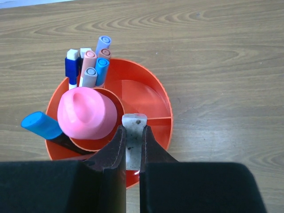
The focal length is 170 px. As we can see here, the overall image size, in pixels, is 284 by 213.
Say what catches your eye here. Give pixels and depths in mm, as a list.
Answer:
- small white eraser (134,122): 139 mm
- blue marker (42,125): 173 mm
- fat pink-capped marker (86,113): 131 mm
- pot (144,95): 257 mm

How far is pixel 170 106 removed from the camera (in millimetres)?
181

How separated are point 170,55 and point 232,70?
102mm

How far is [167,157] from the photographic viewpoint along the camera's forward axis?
83mm

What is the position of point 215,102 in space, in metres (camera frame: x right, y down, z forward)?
(0.112, -0.007, 0.267)

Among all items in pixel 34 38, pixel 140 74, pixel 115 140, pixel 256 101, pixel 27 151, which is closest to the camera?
pixel 115 140

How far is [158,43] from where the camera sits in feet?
0.990

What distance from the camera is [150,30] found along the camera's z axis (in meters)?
0.309

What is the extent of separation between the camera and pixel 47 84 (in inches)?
12.79

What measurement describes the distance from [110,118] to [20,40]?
344mm

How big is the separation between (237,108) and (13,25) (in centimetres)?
46.5

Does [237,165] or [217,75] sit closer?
[237,165]

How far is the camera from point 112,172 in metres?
0.060

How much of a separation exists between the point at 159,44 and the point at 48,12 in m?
0.247

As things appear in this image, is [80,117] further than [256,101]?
No

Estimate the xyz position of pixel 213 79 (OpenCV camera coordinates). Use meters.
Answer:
(0.111, -0.044, 0.274)

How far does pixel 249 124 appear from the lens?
9.95 inches

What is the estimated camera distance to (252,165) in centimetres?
24.2
